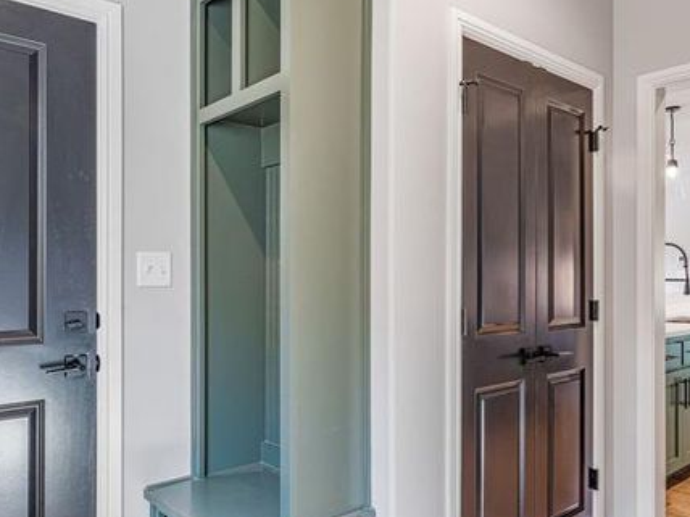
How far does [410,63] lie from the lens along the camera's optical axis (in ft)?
6.68

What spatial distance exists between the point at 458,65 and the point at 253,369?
1.33 metres

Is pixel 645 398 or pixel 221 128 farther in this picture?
pixel 645 398

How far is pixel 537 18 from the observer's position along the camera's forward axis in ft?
8.43

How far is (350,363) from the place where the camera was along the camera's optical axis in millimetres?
1977

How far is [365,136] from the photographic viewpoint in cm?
203

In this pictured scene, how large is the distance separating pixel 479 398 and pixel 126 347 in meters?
1.26

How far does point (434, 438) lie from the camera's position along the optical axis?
6.82 feet

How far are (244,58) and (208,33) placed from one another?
1.14 feet

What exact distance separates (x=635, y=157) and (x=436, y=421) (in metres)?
1.64

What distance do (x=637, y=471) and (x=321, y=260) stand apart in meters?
1.93

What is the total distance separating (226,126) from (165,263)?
0.54 meters

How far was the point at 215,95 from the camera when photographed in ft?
7.40

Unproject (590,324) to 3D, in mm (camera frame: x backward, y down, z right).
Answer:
(-2812, 300, 1100)

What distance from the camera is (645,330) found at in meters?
2.82

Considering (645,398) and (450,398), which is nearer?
(450,398)

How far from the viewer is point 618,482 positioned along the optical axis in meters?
2.89

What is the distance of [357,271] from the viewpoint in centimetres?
200

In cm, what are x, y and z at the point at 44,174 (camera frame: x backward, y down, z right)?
(-193, -26, -94)

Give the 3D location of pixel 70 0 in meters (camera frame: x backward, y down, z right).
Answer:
(-2.01, -0.82, -0.88)

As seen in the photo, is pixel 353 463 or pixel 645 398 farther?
pixel 645 398
